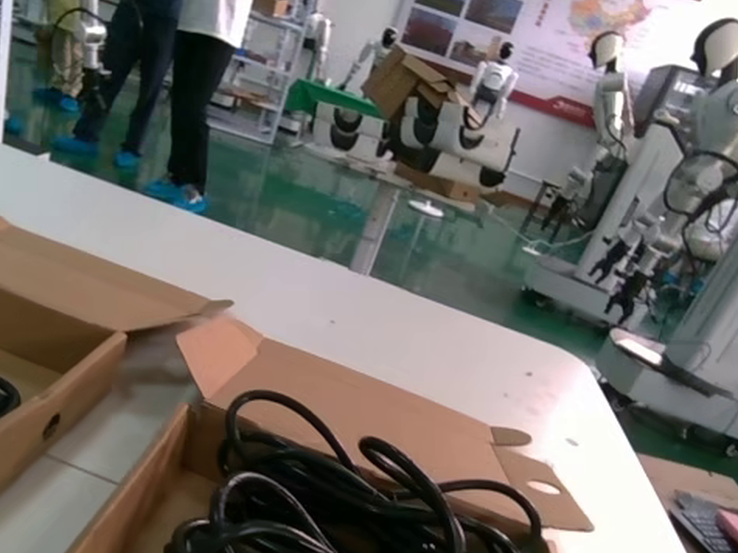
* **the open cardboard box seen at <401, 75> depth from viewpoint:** 63.2 inches
